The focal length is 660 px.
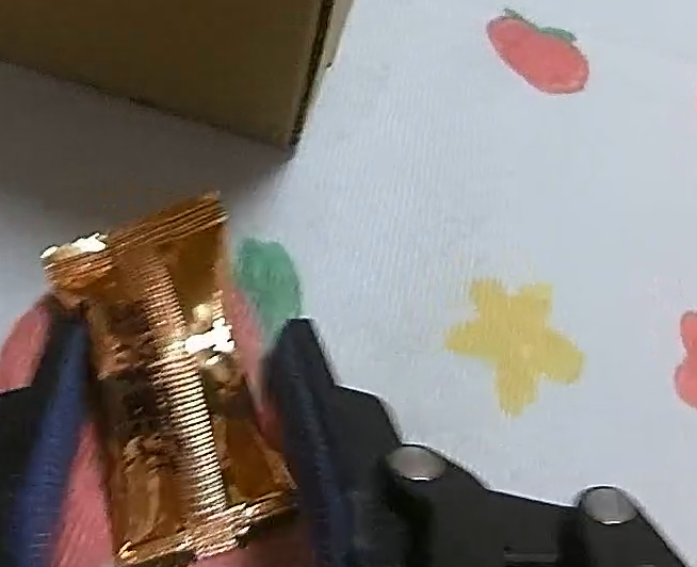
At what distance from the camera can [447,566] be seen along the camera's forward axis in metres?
0.07

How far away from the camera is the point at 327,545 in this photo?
0.262 ft

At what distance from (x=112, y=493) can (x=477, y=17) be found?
6.52 inches

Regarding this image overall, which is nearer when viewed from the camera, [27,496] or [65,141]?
[27,496]

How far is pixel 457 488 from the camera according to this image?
8.3 centimetres

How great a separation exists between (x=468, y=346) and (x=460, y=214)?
3.3 centimetres

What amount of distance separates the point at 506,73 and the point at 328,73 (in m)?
0.05

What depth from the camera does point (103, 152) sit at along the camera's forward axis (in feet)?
0.47

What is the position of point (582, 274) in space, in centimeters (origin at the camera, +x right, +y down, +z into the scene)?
(5.9, 0.0, 15.8)

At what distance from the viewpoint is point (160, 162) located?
0.14 metres

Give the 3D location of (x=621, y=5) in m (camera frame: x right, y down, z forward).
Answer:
(0.106, -0.093, 0.211)

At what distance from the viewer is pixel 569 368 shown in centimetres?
14.6

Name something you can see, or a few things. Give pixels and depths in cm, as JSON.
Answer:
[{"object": "flower-and-strawberry tablecloth", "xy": [518, 149], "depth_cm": 16.9}, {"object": "copper-foil snack packet", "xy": [182, 384], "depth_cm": 11.5}]

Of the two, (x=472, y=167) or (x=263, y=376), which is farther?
(x=472, y=167)

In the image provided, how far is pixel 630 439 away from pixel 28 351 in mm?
134

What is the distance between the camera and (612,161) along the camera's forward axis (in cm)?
17.6

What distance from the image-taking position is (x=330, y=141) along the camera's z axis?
0.16 meters

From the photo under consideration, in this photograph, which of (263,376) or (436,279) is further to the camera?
(436,279)
